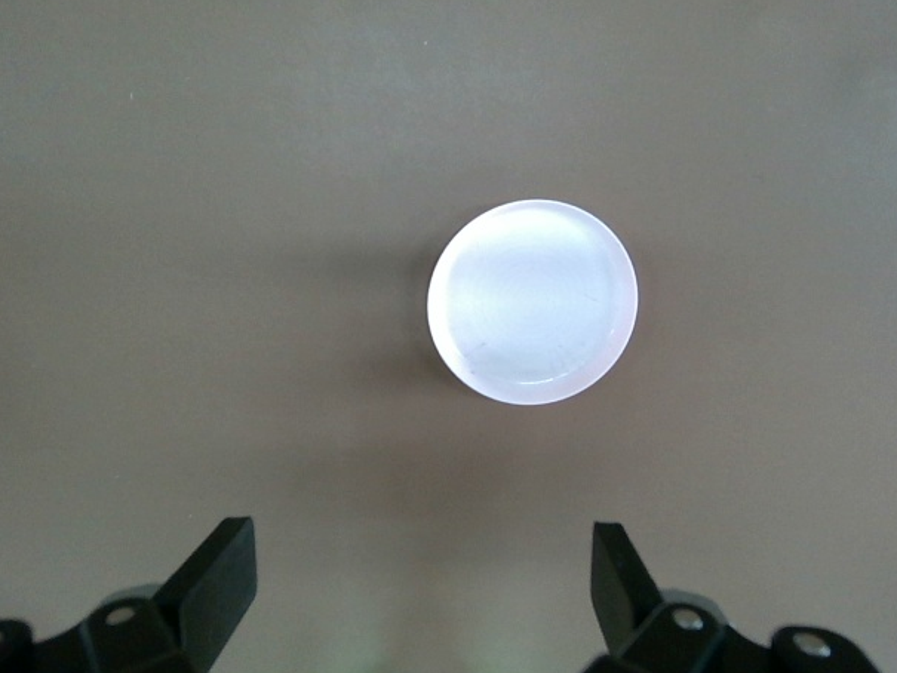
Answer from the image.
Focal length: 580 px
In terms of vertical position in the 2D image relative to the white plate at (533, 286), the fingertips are further down.
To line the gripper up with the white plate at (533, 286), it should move 7.4 cm right and 5.5 cm up.
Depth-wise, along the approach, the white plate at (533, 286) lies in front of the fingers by 36.0 cm.
